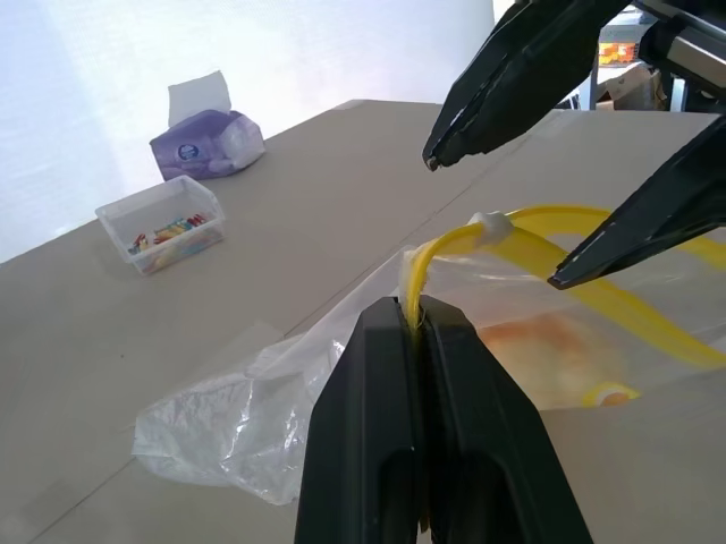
whats closer to the camera the spot at (112, 516) or the spot at (466, 334)
Answer in a sentence. Of the spot at (112, 516) and the spot at (466, 334), the one in front from the camera's view is the spot at (466, 334).
Which has more distance from the camera: the spot at (357, 272) or the spot at (83, 459)? Answer in a sentence. Comparing the spot at (357, 272) and the spot at (83, 459), the more distant object is the spot at (357, 272).
What distance is the spot at (99, 124) from the camera at? Answer in a sentence. From the look of it, the spot at (99, 124) is 694 millimetres from the camera.
